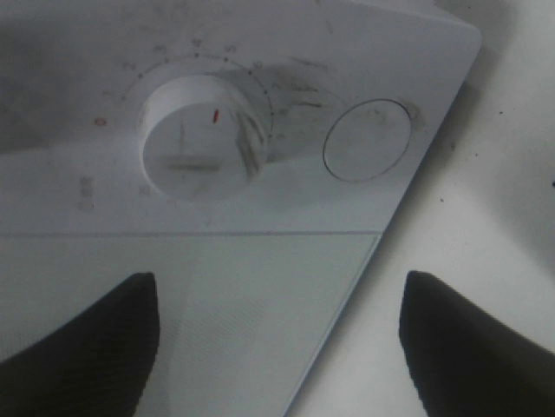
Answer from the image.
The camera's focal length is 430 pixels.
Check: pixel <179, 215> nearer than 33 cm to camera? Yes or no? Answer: Yes.
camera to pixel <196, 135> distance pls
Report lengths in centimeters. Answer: 11.9 cm.
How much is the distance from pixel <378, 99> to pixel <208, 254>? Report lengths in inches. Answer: 3.4 in.
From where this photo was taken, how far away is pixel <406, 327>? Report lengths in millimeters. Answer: 117 mm.
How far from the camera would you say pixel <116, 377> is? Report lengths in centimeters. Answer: 9.4 cm.
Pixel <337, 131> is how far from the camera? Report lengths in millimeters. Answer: 152 mm.
